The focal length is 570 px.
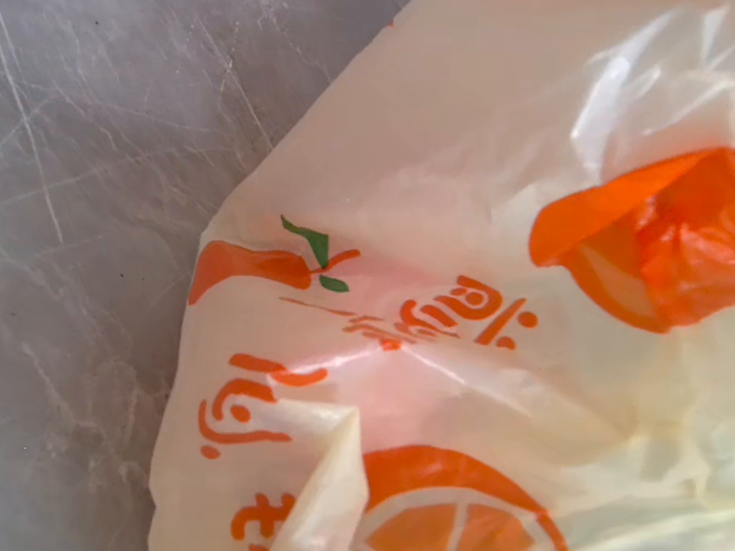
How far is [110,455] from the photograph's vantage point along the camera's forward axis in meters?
0.183

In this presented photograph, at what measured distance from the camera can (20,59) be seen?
185mm

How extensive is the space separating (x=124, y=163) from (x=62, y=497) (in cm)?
11.5

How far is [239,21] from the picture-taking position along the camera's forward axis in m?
0.250

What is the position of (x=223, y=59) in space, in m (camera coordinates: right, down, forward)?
(-0.063, -0.087, 0.242)

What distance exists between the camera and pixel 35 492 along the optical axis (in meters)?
0.165

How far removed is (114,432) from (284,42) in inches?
7.03

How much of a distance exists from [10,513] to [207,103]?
164mm

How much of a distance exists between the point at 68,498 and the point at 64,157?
0.370 ft

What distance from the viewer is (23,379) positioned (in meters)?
0.168

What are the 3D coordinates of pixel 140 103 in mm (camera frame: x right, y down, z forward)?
(-90, -63, 213)

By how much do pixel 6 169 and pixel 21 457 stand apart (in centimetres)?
9.2

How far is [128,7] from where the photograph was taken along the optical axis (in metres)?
0.216

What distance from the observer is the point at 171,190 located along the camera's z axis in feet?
0.706

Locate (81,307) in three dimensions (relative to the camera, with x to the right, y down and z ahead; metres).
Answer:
(-0.101, 0.010, 0.185)

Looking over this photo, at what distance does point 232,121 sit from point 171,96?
0.028 metres

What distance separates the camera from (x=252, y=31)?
0.254m

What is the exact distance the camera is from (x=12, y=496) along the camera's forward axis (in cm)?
16.0
